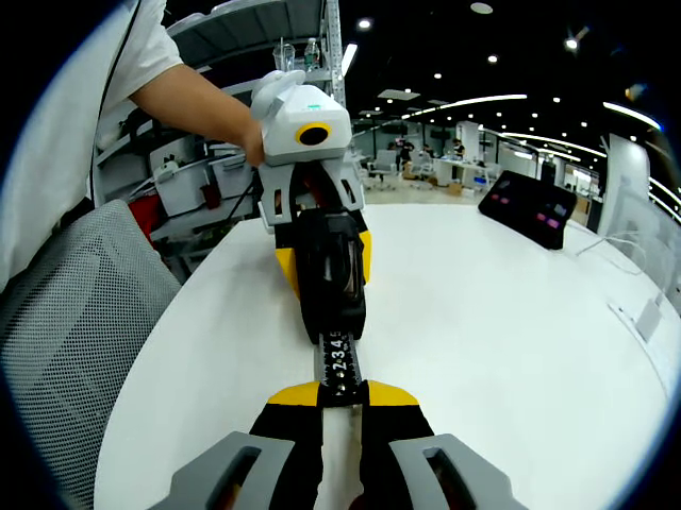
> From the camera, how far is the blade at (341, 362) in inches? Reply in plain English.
Roughly 4.9 inches.
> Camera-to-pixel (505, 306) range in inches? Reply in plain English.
I'd say 7.6 inches.
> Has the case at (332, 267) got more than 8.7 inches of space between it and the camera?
no
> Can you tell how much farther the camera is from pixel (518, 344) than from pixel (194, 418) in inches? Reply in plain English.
My estimate is 1.6 inches.
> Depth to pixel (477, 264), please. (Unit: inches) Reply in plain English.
Around 10.8 inches.
